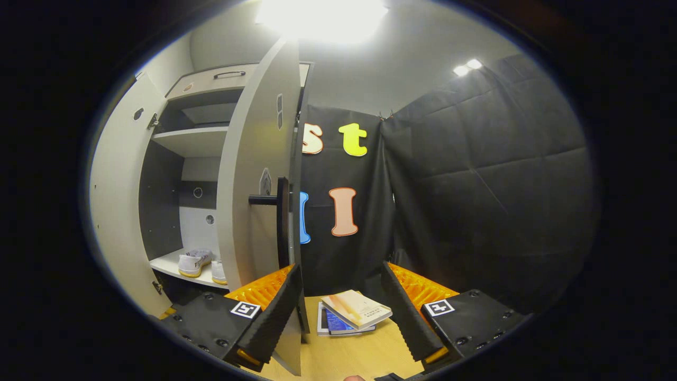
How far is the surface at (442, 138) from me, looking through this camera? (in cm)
Around 65.9 cm
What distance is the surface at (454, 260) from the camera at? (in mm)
Around 570 mm
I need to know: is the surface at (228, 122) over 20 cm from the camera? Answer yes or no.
Yes
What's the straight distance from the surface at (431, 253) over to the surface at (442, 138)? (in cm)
Around 63.0 cm
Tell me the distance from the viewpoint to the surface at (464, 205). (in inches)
Around 21.7 in
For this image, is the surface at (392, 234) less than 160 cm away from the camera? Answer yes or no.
Yes
